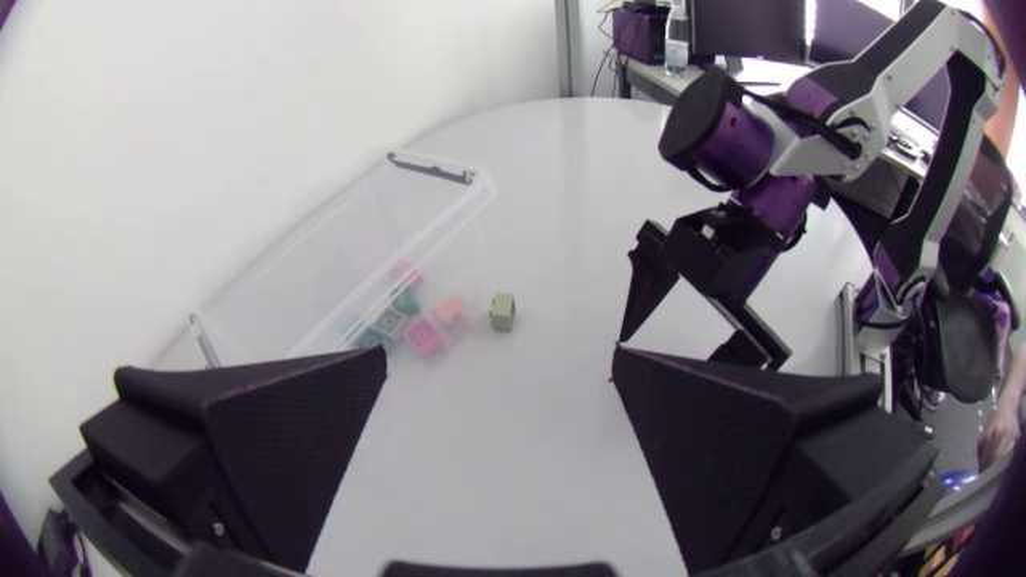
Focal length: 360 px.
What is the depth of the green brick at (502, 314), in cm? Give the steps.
Real size ≈ 4.5 cm
Endpoints: (502, 292), (502, 332)
Apparent size = 332 - 292 = 40 px
Distance from the camera = focal length · real size / apparent size = 360 · 4.5 / 40 = 40.5 cm
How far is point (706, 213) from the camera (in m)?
0.189
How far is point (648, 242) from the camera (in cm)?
27.5
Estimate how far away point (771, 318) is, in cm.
35.8
